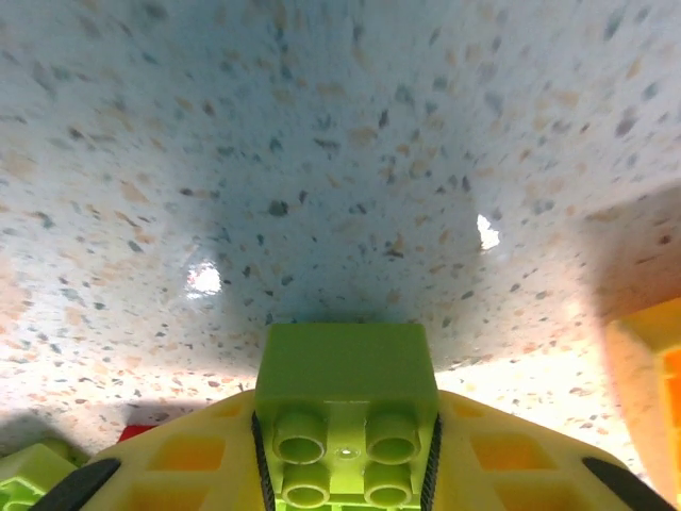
How far back from the lens is the worktop near <319, 159>?
Answer: Approx. 0.074 meters
How far is the light green brick near <346, 399> from me, looking through this camera?
Answer: Approx. 0.072 meters
Is point <652, 290> less than 0.22 meters from the camera?
Answer: Yes
